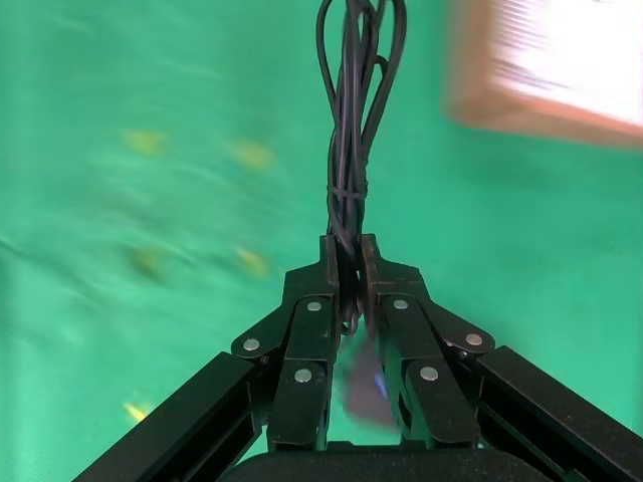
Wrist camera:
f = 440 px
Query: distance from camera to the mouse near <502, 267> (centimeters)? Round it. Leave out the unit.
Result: no mouse in this image
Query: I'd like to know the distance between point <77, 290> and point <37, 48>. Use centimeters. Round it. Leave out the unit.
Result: 12
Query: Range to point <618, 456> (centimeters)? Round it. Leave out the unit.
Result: 7
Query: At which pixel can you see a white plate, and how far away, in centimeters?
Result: not in this picture
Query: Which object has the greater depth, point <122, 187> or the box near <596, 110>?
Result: box near <596, 110>
